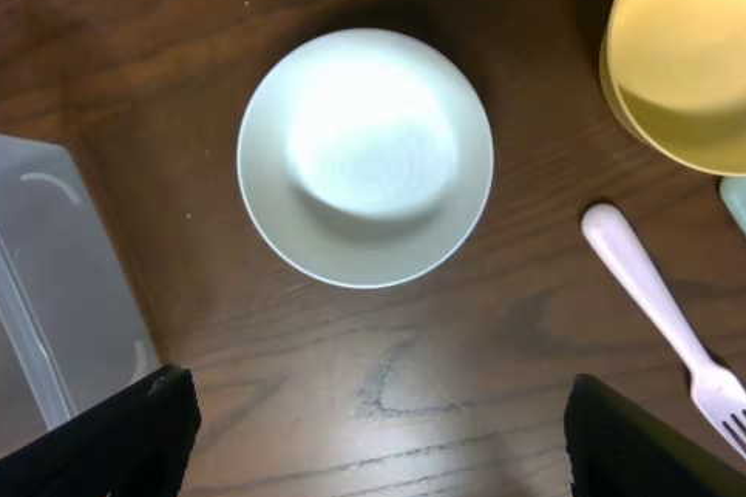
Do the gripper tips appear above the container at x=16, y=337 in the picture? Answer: No.
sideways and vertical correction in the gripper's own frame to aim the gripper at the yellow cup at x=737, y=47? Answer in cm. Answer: The alignment correction needed for the yellow cup at x=737, y=47 in the gripper's own frame is 18.4 cm to the right and 5.0 cm up.
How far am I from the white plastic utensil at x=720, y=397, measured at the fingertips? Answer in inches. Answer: 10.4 in away.
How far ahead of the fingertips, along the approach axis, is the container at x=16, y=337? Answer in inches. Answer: Something like 3.6 in.
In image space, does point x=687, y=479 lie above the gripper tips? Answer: No.
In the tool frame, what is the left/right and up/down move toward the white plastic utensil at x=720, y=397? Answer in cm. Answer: It's 18.8 cm to the right and 12.5 cm down in the gripper's frame.
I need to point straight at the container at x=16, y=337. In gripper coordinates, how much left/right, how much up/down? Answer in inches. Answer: The alignment correction needed for the container at x=16, y=337 in the end effector's frame is 5.7 in to the left and 2.1 in down.
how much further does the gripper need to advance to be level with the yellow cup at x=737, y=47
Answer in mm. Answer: 198 mm ahead.
